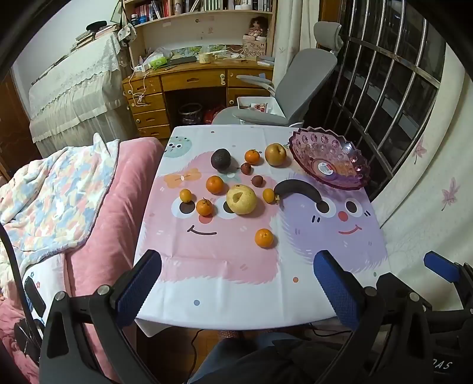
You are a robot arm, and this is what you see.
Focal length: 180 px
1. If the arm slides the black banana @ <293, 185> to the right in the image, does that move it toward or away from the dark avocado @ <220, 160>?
Away from.
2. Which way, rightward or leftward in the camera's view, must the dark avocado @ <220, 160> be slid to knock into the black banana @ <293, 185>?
Rightward.
